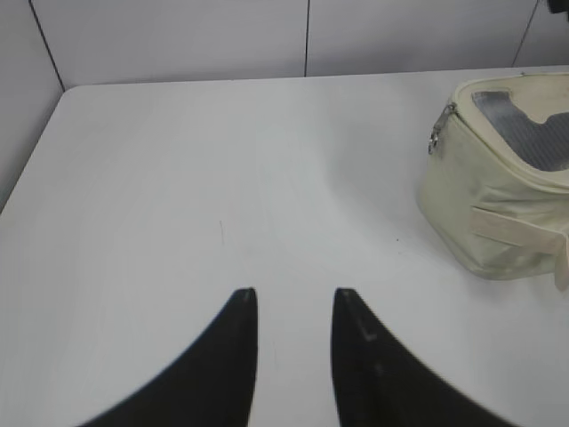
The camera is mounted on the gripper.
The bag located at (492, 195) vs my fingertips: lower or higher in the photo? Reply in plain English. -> In the photo, the bag located at (492, 195) appears higher than the fingertips.
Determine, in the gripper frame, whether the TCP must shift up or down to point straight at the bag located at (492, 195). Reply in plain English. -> Shift down.
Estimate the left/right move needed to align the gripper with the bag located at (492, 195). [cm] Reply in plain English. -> About 17.4 centimetres to the right.
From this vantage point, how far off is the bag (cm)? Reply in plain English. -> Maybe 37.6 centimetres.
